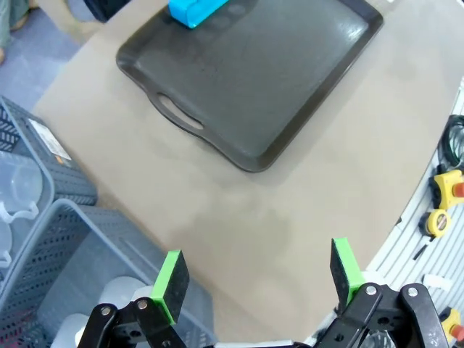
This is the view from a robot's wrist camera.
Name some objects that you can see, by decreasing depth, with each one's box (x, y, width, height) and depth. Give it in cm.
- black coiled cable: [442, 115, 22, 55]; 49.4 cm
- yellow tape measure: [425, 209, 26, 29]; 45.8 cm
- gray plastic basket: [0, 199, 215, 149]; 33.4 cm
- clear plastic cup: [0, 152, 43, 71]; 28.9 cm
- gray plastic basket: [0, 96, 97, 187]; 26.8 cm

